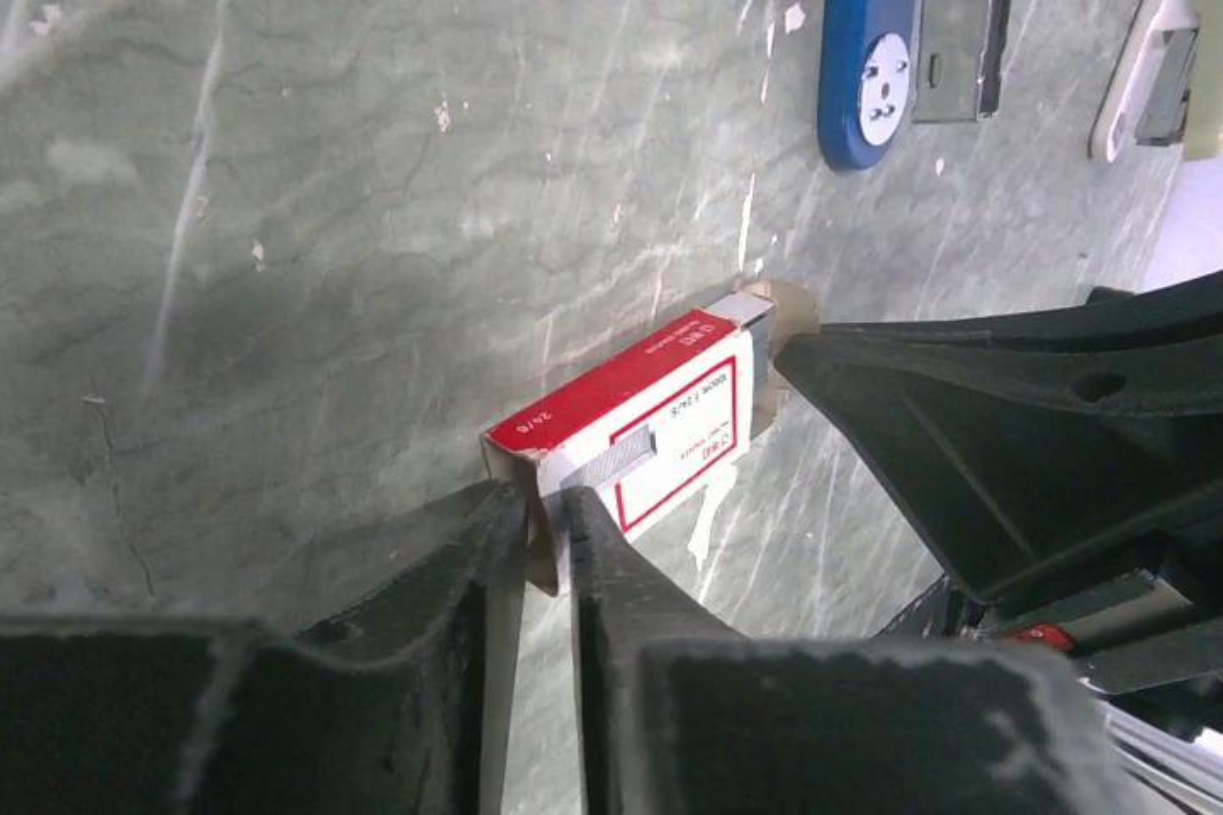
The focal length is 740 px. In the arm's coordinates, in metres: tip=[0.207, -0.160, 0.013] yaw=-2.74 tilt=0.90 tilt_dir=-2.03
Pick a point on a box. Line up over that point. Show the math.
Box: pixel (629, 433)
Spot straight below the gripper: (508, 479)
Offset right in the image ≈ 0.020 m
Offset up in the image ≈ 0.010 m
Image right, in the arm's axes = (cos(yaw), sin(yaw)) = (cos(-2.74), sin(-2.74)) = (-0.920, -0.391)
Image up, in the arm's axes = (-sin(yaw), cos(yaw)) = (0.391, -0.920)
Move = offset right × image right + offset up × image up = 0.020 × (-0.920, -0.391) + 0.010 × (0.391, -0.920) = (-0.014, -0.017) m
Target = tip + move = (0.207, -0.160) + (-0.014, -0.017) = (0.193, -0.177) m
Distance to move = √((-0.014)² + (-0.017)²) = 0.022 m
Already lined up (within 0.02 m)? 0.022 ≥ 0.02, so no
